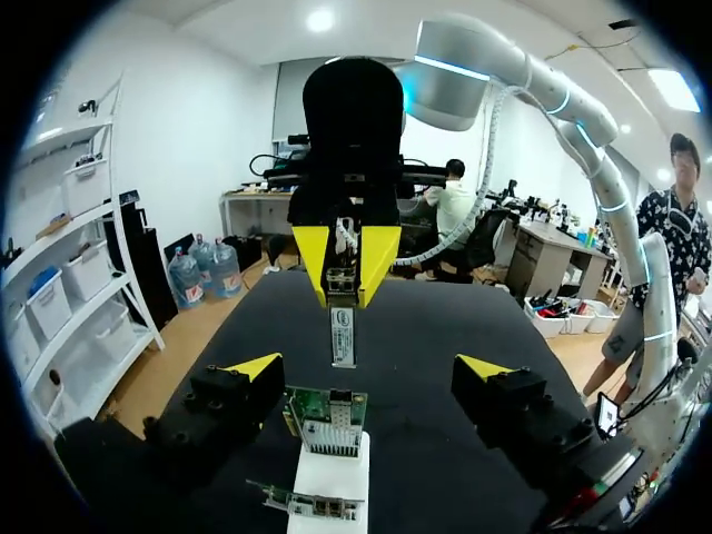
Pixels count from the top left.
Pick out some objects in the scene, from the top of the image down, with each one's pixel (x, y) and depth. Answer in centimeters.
grey desk: [244, 214]; 276.1 cm
black office chair: [478, 251]; 174.1 cm
grey desk: [541, 258]; 146.2 cm
white storage bin: [547, 327]; 139.8 cm
green circuit board: [304, 404]; 15.3 cm

